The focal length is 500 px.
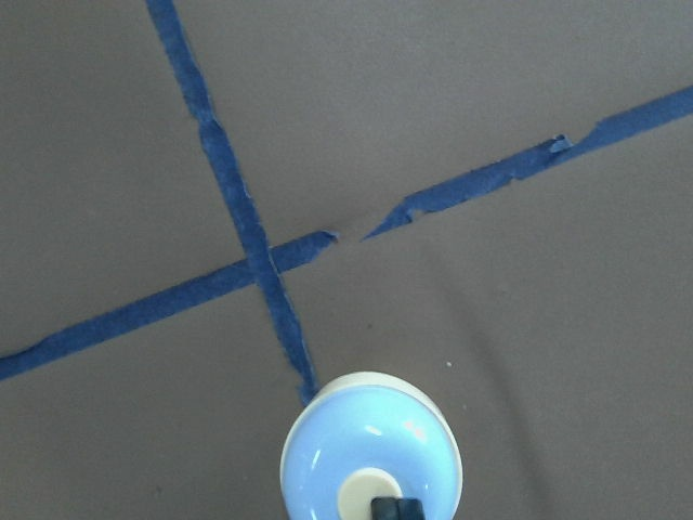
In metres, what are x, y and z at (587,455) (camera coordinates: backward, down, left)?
(-0.190, 0.075, -0.091)

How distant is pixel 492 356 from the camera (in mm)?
191

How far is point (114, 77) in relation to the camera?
7.69 inches

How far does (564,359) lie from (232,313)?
12.8cm

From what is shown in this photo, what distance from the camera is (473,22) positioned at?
0.195 meters

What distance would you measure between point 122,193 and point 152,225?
0.67 inches

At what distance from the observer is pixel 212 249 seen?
193mm

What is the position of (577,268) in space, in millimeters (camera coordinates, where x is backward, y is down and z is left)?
(-192, 4, -88)

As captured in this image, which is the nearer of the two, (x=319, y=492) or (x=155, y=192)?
(x=319, y=492)

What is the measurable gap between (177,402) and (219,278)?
0.050 metres

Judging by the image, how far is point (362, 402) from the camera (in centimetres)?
16.1

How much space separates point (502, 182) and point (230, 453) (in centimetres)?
14.7

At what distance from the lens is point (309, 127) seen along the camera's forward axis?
0.194 metres

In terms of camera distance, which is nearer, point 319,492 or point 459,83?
point 319,492

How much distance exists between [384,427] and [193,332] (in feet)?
0.272

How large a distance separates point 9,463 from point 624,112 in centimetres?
27.3

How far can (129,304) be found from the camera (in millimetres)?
193

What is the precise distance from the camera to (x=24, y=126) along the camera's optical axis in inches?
7.68

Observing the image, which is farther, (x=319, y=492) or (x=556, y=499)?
(x=556, y=499)

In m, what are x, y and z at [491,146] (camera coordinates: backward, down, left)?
(-0.194, -0.043, -0.055)

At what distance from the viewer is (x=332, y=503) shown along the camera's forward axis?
0.151m
